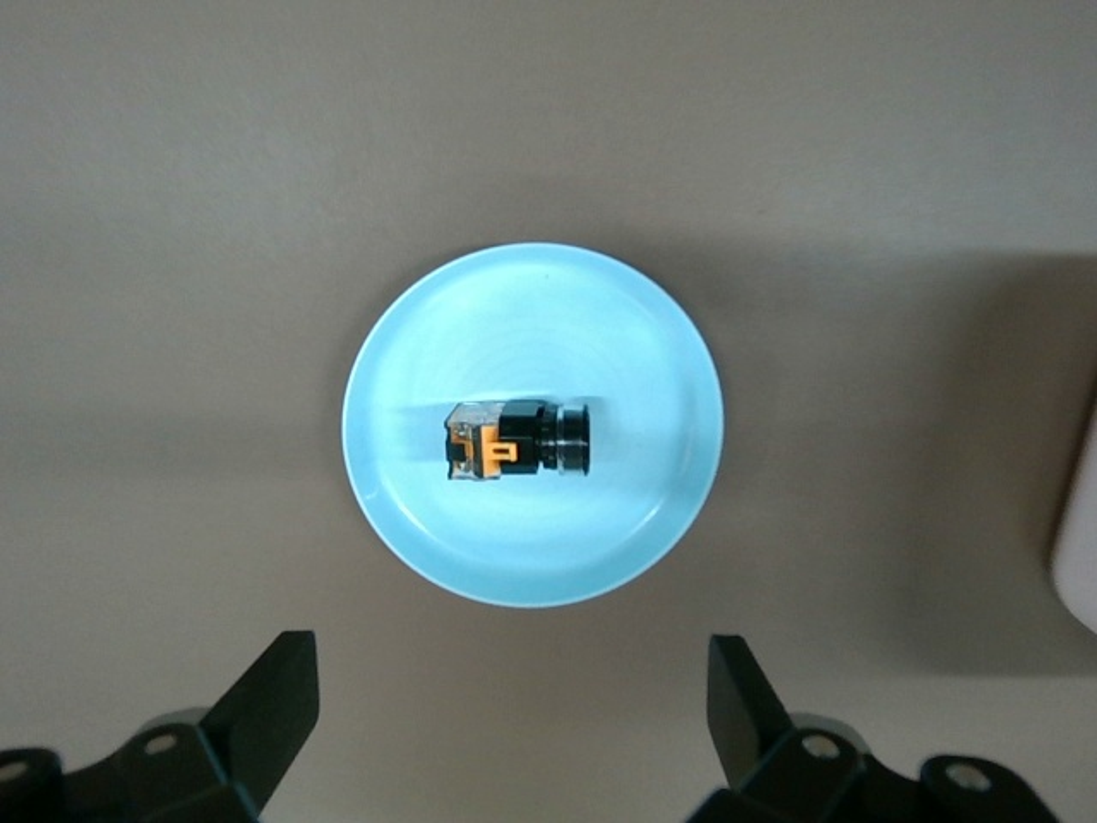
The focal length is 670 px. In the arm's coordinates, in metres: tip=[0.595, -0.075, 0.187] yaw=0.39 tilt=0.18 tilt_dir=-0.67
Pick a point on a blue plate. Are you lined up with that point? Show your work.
Blue plate: pixel (412, 343)
Spot straight below the gripper: (502, 474)
Gap right in the image: about -0.040 m
Gap up in the image: about 0.059 m
Image right, in the arm's axes = (cos(yaw), sin(yaw)) = (cos(0.39), sin(0.39)) = (0.925, 0.380)
Image up, in the arm's axes = (-sin(yaw), cos(yaw)) = (-0.380, 0.925)
Move = gap right * image right + gap up * image up = -0.040 * (0.925, 0.380) + 0.059 * (-0.380, 0.925) = (-0.059, 0.039) m
Target = tip + move = (0.595, -0.075) + (-0.059, 0.039) = (0.536, -0.036) m
Distance to move = sqrt((-0.059)^2 + 0.039^2) = 0.071 m
Lined up (within 0.02 m)? 0.071 >= 0.02, so no
